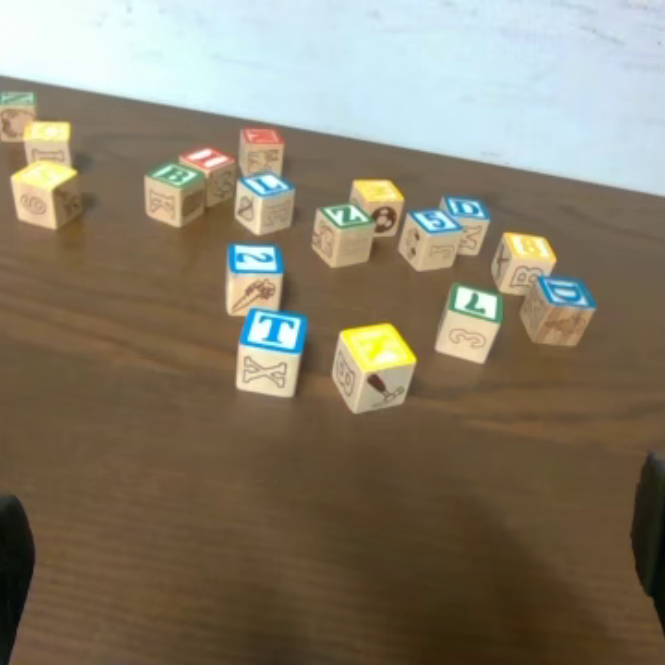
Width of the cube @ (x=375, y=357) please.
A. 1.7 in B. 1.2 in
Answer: A. 1.7 in
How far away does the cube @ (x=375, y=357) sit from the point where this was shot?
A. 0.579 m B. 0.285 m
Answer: B. 0.285 m
